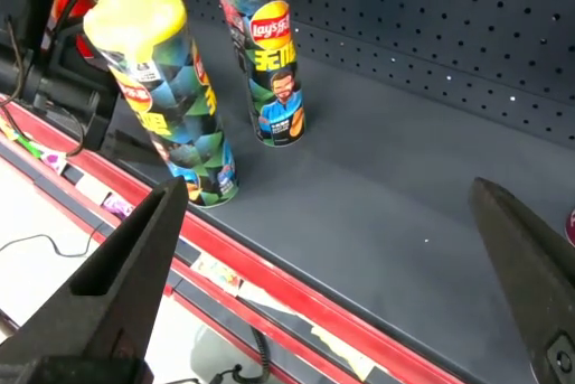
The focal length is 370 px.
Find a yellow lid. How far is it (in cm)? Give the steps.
Position in the image: (129, 26)
Opposite edges: (85, 31), (177, 31)
Size in pixels = 177 − 85 = 92 px
Actual size ≈ 5.9 cm
Distance from the camera = focal length × actual size ÷ size in pixels = 370 × 5.9 ÷ 92 = 23.7 cm
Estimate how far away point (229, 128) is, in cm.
47.3
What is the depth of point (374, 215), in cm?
38.4
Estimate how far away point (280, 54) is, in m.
0.34
